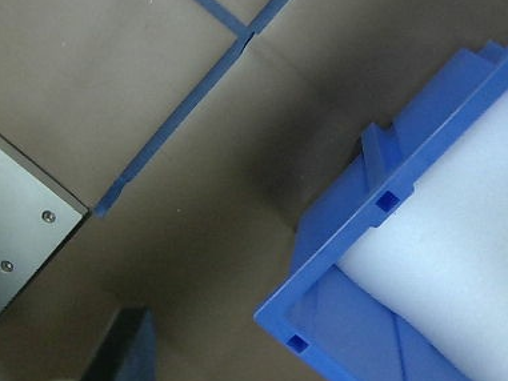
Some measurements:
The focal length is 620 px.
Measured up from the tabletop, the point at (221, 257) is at 0.0 centimeters.
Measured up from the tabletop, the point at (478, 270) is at 2.8 centimeters.
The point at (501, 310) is 2.8 centimeters above the tabletop.
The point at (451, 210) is 2.8 centimeters above the tabletop.
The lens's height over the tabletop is 44.1 centimeters.
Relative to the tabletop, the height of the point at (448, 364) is 3.5 centimeters.
